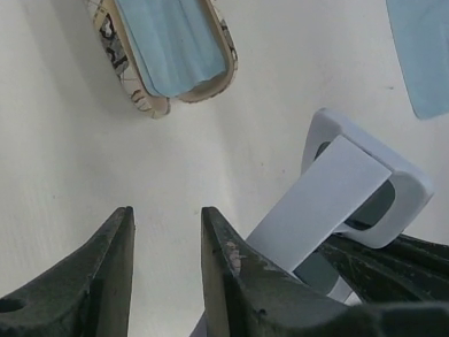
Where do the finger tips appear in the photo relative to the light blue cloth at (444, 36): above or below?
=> below
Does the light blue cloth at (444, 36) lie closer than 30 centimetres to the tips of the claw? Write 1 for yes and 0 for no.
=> 0
